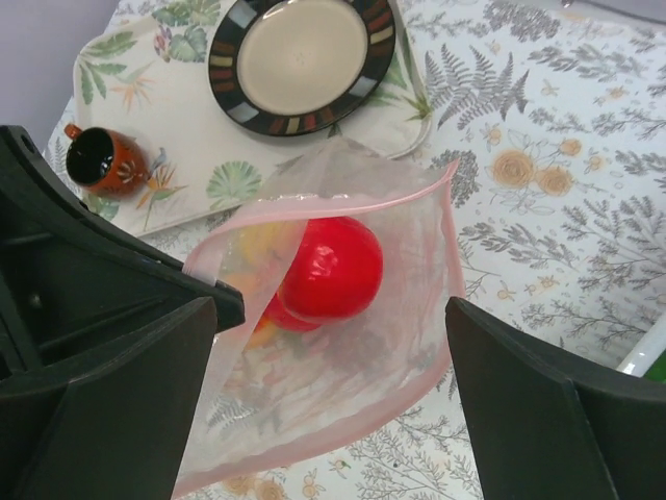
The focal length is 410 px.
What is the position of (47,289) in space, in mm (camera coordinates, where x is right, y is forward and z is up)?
(-109, 154, -13)

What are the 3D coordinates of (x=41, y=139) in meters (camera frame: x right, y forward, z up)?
(-0.439, 0.607, 0.173)

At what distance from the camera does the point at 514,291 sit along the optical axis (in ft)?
1.29

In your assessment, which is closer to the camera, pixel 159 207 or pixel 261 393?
pixel 261 393

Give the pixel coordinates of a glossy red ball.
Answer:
(331,269)

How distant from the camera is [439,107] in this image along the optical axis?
0.44 m

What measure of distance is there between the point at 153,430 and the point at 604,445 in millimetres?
94

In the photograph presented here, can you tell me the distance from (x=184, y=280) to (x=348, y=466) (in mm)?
314

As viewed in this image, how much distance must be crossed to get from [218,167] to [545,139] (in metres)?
0.36

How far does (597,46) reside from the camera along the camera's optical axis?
414mm

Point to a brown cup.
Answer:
[99, 161]

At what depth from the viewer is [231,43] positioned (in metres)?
0.50

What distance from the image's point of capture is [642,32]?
15.99 inches

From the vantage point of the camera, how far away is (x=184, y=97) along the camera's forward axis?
0.53m

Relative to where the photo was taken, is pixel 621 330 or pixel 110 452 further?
pixel 621 330

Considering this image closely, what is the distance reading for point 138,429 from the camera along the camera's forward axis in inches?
3.60

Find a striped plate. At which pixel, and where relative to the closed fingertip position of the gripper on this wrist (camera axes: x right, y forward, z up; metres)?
[302, 57], offset (-0.035, 0.329, 0.250)

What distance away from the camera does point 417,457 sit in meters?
0.39

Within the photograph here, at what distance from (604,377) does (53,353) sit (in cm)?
17.6

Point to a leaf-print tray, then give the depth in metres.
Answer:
[114,53], 0.572 metres

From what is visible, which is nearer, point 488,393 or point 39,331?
point 488,393
